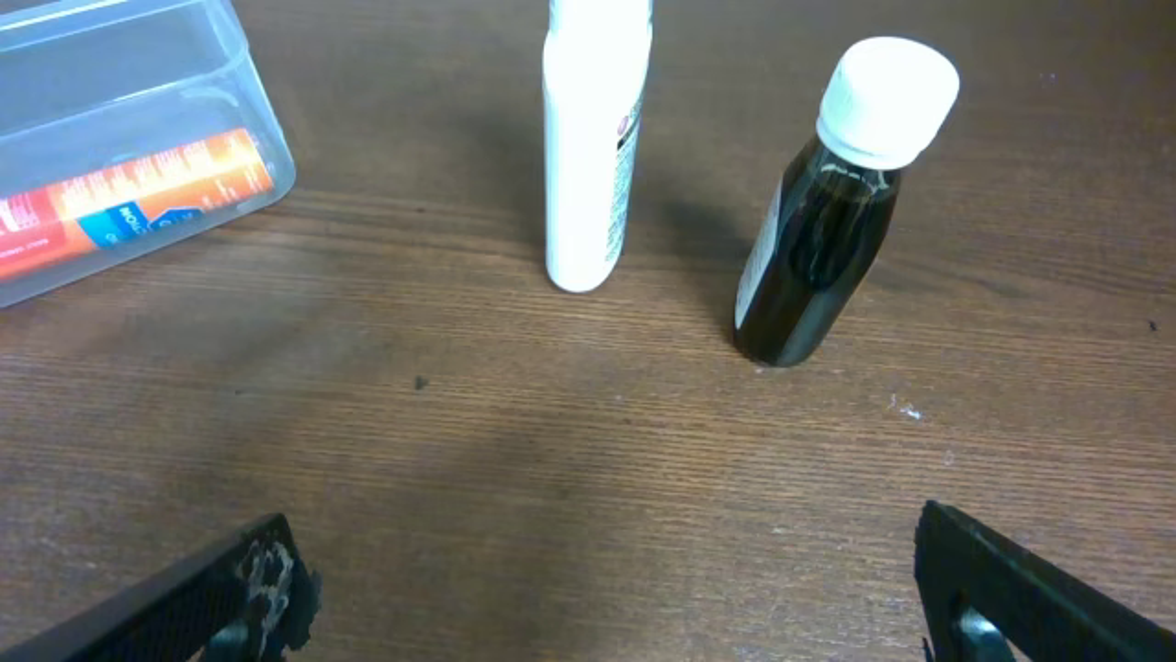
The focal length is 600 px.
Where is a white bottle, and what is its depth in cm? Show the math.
Position in the image: (594, 194)
Edges: (546, 146), (636, 146)
Size in the image = 636 - 546 = 90 px
Actual size: about 2.9 cm
Depth = focal length * actual size / size in the image = 600 * 2.9 / 90 = 19.3 cm
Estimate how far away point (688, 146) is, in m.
0.305
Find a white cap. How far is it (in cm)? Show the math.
Position in the image: (892, 91)
Edges: (855, 164), (916, 42)
Size in the image = sqrt((916 - 855)^2 + (164 - 42)^2) = 136 px
Actual size: about 3.5 cm
Depth = focal length * actual size / size in the image = 600 * 3.5 / 136 = 15.4 cm
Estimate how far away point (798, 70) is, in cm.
34.6
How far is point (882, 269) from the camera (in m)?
0.262
